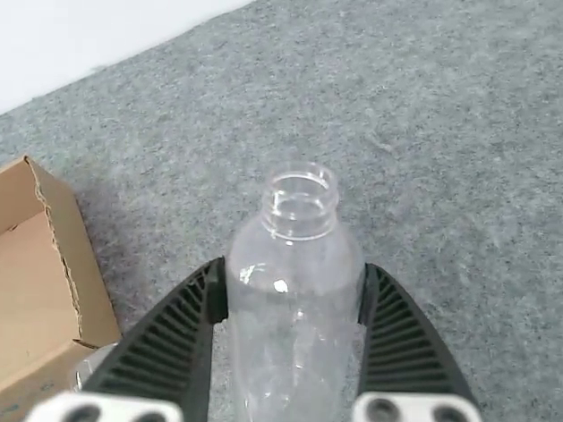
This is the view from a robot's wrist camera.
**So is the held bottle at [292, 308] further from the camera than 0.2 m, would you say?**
Nope

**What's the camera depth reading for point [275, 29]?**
0.376 m

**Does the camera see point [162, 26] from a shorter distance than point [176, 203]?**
Nope

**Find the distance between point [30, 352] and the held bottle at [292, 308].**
0.253 m

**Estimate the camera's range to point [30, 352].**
0.287 m

